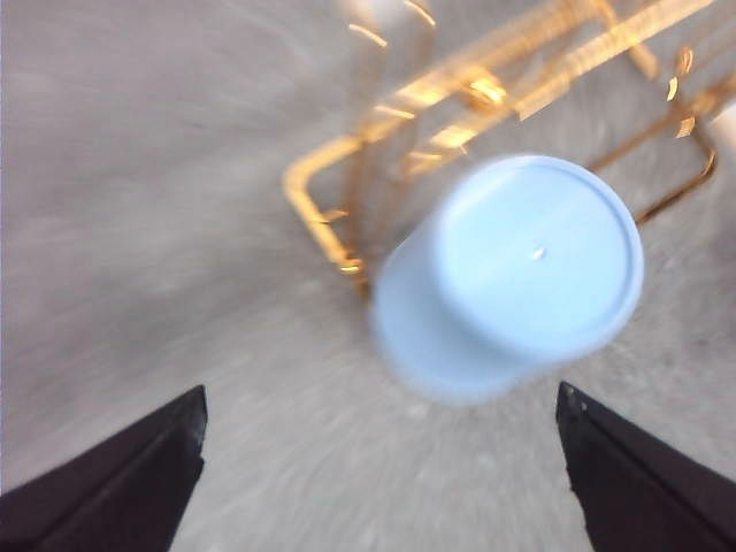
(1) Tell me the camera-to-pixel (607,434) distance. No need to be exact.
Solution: 10 cm
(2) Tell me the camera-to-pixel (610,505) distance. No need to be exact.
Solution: 10 cm
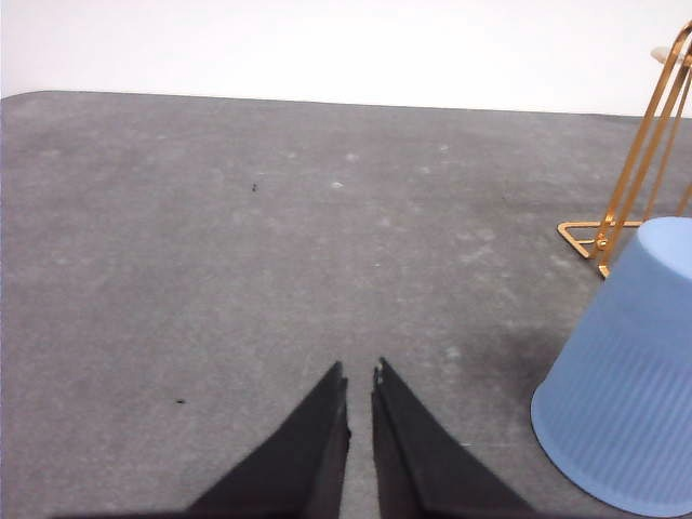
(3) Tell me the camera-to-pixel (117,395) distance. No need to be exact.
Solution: 25 cm
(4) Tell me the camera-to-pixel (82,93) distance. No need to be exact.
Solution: 67 cm
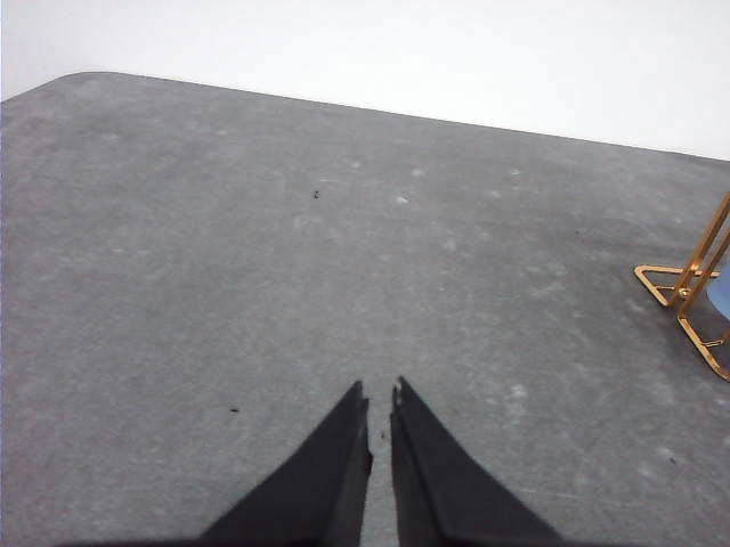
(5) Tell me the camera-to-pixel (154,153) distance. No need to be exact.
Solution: 49 cm
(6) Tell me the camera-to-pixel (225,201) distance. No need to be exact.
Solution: 43 cm
